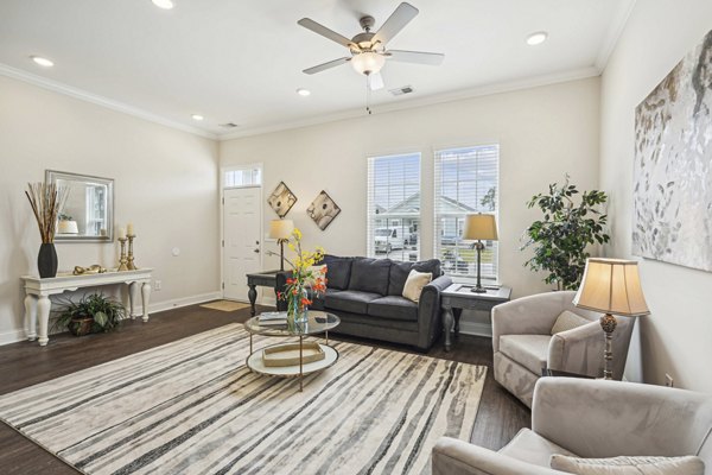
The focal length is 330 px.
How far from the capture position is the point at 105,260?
4555 millimetres

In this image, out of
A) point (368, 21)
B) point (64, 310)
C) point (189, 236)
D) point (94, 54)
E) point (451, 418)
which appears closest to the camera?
point (451, 418)

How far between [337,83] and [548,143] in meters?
2.49

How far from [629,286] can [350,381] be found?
2044 mm

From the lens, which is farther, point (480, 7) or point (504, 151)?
point (504, 151)

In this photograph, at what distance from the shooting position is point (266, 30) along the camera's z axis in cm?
288

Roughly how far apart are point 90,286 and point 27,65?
2602 mm

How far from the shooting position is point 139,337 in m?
3.93

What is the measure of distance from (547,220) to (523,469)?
3.05 meters

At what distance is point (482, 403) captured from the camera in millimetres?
2447

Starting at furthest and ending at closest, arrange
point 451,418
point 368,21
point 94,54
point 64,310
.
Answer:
point 64,310 → point 94,54 → point 368,21 → point 451,418

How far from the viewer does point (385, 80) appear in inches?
151

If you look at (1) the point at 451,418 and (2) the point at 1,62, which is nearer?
(1) the point at 451,418

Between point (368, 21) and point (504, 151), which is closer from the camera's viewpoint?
point (368, 21)

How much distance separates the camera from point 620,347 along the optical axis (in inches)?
78.5

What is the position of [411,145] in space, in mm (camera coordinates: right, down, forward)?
(737, -1228, 4457)

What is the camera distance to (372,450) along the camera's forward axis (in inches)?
75.8

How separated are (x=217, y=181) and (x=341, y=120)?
2714 millimetres

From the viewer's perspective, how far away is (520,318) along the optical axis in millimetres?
2705

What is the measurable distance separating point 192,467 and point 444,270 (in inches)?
130

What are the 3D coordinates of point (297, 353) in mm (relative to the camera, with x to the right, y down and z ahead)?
(-519, 1022, 2949)

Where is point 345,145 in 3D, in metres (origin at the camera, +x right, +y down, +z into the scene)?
(-0.15, -1.36, 4.94)

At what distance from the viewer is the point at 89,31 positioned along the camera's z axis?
2904 mm
